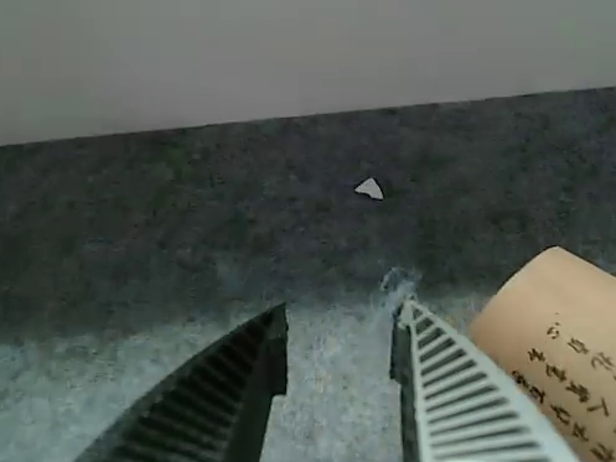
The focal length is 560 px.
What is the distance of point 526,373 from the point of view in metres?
0.156

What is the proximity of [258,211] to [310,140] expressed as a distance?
0.046 m

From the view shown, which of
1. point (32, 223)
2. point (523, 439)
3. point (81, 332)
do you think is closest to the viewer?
point (523, 439)

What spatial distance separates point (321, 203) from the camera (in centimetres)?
24.3

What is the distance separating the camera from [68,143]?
268 millimetres

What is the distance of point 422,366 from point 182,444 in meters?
0.045

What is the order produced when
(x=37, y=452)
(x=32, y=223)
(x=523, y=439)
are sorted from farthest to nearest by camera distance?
(x=32, y=223)
(x=37, y=452)
(x=523, y=439)

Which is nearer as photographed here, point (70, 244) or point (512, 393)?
point (512, 393)

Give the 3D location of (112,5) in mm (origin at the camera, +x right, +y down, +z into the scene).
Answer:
(-72, -83, 209)

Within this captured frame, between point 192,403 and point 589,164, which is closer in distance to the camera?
point 192,403

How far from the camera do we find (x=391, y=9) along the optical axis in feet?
0.730

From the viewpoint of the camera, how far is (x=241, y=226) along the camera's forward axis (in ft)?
0.780

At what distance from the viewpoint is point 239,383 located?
0.107 metres

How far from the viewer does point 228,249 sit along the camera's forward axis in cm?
23.2

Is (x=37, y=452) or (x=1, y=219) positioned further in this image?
(x=1, y=219)

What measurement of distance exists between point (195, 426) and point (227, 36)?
173 mm

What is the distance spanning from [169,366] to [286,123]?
0.126m

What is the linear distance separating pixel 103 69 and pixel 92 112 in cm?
2.6

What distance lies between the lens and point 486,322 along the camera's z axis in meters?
0.168

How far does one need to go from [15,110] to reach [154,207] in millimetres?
74

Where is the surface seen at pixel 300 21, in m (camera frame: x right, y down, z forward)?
(-0.003, -0.083, 0.223)

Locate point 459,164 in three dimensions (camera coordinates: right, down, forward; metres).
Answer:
(0.068, -0.030, 0.251)

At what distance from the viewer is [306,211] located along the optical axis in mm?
241
